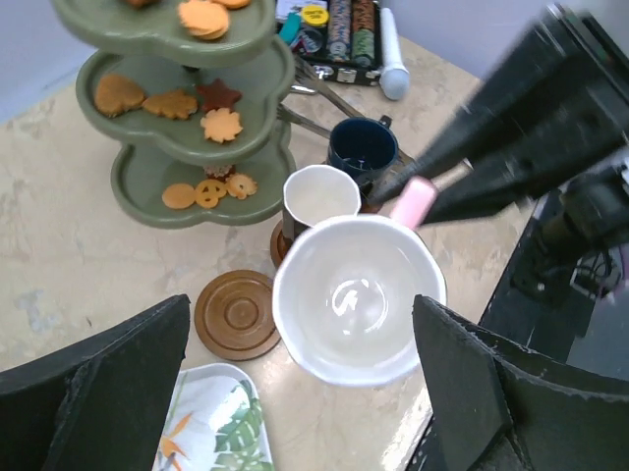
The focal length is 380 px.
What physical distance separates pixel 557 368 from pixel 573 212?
474mm

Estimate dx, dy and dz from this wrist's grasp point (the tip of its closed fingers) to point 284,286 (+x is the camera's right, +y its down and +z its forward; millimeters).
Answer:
(-10, -1, 42)

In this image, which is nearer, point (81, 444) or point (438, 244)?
point (81, 444)

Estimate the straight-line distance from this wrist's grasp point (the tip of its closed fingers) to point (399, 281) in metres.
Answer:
0.072

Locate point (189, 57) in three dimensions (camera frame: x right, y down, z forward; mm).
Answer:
(-104, -144, 301)

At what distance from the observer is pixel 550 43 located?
0.548 feet

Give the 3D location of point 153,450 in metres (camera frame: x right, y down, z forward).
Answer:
(-0.050, 0.064, 0.114)

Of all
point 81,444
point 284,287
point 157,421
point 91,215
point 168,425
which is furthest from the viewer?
point 91,215

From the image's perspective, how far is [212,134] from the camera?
0.399 meters

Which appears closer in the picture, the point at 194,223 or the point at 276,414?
the point at 276,414

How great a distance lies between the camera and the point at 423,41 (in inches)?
29.44

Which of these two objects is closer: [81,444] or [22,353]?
[81,444]

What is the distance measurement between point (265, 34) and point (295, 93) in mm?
324

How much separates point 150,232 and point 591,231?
542 mm

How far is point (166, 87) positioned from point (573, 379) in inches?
17.90

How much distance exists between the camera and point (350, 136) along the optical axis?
51.8 centimetres

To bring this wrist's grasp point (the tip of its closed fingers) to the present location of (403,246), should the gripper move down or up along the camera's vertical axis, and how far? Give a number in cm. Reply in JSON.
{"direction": "up", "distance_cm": 2.0}

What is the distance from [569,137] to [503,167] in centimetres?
3.1

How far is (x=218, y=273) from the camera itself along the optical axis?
1.579ft

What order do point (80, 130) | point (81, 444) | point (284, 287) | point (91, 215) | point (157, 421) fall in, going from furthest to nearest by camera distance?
point (80, 130) → point (91, 215) → point (284, 287) → point (157, 421) → point (81, 444)

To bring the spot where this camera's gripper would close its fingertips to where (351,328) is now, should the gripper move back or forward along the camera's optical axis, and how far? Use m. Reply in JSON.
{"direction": "forward", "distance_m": 0.054}

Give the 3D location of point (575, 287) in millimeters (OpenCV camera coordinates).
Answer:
(353, 68, 525)

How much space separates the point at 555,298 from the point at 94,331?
0.582 m

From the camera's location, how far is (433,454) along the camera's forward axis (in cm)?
41.4

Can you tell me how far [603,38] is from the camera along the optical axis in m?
0.168

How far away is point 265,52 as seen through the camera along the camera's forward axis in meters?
0.474

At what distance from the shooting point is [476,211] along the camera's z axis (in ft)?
0.739
